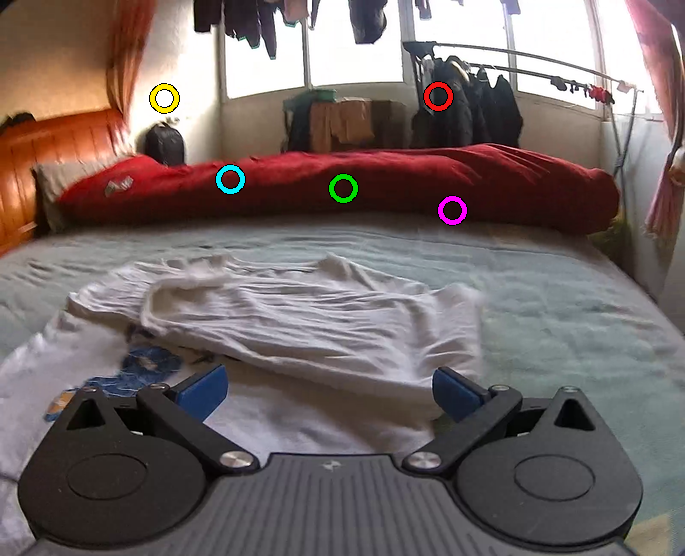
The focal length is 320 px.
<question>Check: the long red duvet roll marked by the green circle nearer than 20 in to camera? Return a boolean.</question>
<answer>False</answer>
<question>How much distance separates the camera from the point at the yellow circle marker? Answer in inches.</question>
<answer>67.2 in</answer>
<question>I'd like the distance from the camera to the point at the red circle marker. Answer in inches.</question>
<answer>46.6 in</answer>
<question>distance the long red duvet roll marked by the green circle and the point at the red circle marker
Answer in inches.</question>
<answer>39.6 in</answer>
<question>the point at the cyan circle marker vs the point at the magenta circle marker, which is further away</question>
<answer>The point at the cyan circle marker</answer>
